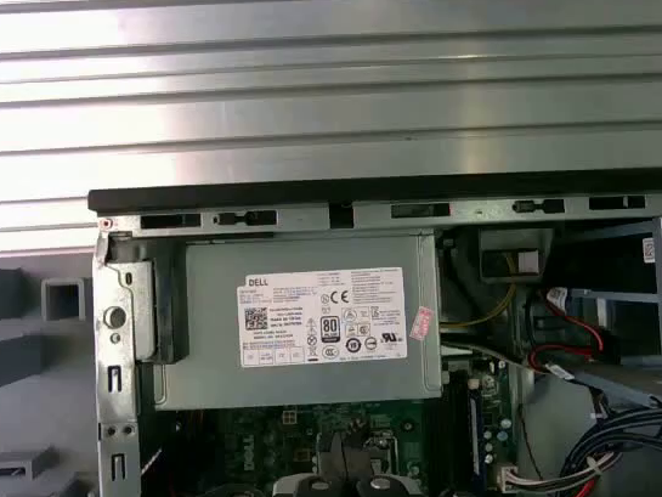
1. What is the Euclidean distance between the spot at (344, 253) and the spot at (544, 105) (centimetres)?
27.0
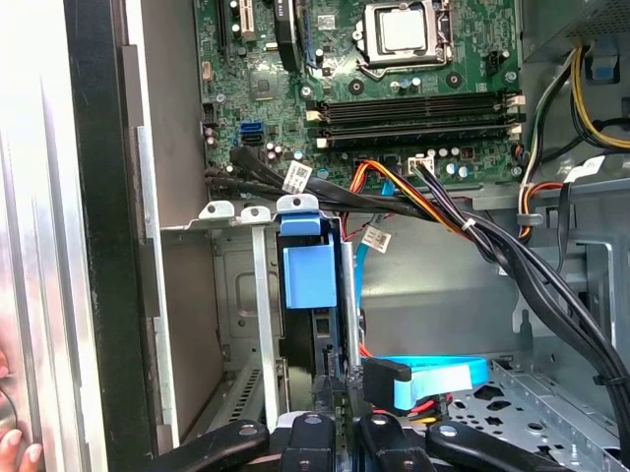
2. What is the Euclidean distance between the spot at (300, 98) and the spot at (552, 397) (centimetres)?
27.7
